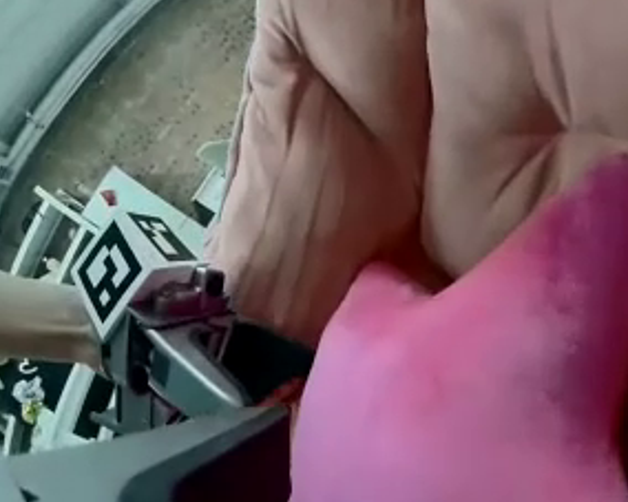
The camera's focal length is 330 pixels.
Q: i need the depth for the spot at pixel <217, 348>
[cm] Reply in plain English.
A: The distance between the lens and the spot at pixel <217, 348> is 26.8 cm.
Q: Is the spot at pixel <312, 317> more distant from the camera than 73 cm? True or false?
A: False.
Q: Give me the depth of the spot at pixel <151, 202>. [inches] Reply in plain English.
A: In this image, the depth of the spot at pixel <151, 202> is roughly 110.1 in.
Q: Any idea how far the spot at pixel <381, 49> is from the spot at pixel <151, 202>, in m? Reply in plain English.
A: distance from the spot at pixel <381, 49> to the spot at pixel <151, 202> is roughly 2.913 m
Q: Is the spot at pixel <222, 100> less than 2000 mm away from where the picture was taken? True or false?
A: False.
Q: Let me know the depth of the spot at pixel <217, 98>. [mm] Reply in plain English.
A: From the viewpoint of this photo, the spot at pixel <217, 98> is 3672 mm away.
